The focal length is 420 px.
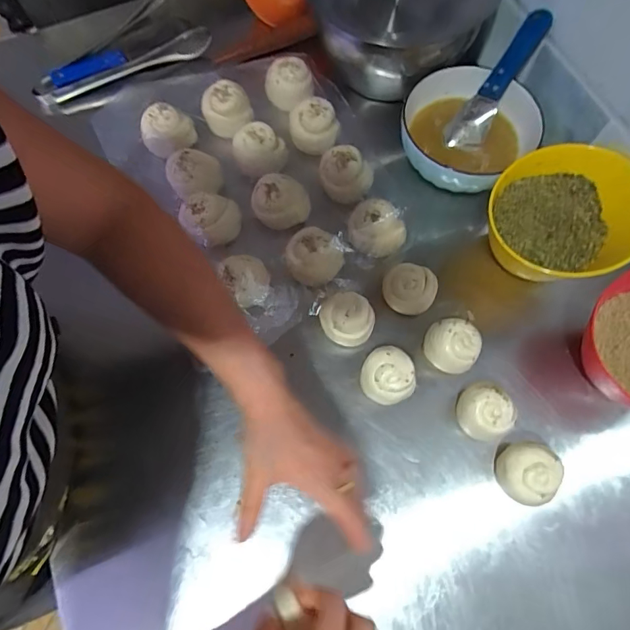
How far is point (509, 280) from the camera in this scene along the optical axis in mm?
549

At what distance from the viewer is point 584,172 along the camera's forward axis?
1.654 feet

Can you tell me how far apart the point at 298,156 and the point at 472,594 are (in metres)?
0.585

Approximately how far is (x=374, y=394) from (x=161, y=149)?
450mm

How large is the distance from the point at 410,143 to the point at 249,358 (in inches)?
13.73

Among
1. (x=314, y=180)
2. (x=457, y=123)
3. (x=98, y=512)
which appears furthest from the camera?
(x=314, y=180)

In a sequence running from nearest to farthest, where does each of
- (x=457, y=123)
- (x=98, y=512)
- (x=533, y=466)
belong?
(x=533, y=466) → (x=98, y=512) → (x=457, y=123)

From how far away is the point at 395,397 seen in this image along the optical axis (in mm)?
476

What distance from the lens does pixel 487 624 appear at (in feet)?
1.405

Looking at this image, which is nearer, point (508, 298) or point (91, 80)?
point (508, 298)

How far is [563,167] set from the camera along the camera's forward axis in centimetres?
51.1

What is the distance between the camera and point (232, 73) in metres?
0.626

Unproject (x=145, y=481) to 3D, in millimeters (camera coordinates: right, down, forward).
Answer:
(-214, 210, 535)

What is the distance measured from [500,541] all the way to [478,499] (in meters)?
0.046

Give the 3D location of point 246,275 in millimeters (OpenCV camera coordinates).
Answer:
(-81, -46, 501)

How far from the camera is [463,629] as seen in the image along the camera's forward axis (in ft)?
1.404

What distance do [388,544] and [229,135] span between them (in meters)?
0.577

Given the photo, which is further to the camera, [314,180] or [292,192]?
[314,180]

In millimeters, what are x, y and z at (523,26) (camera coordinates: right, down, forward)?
(275, -381, 559)

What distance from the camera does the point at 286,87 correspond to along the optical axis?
0.617 metres

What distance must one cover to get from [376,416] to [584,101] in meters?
0.480

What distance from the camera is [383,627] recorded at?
17.06 inches

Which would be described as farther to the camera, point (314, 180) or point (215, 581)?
point (314, 180)
